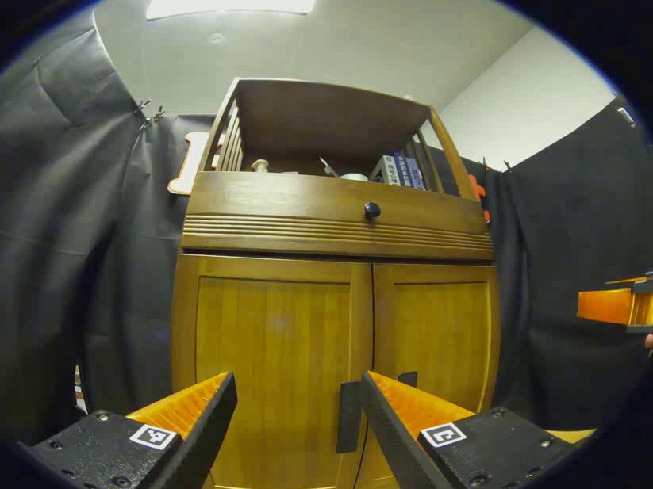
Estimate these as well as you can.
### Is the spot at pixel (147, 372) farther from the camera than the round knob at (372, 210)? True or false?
True.

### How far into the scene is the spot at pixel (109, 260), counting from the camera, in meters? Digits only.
0.501

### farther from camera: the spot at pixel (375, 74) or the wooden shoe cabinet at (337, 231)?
spot at pixel (375, 74)

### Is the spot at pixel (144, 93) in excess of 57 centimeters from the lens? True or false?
True.

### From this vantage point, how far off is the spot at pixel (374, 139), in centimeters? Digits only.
76.1

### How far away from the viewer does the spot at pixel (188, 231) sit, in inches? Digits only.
12.1

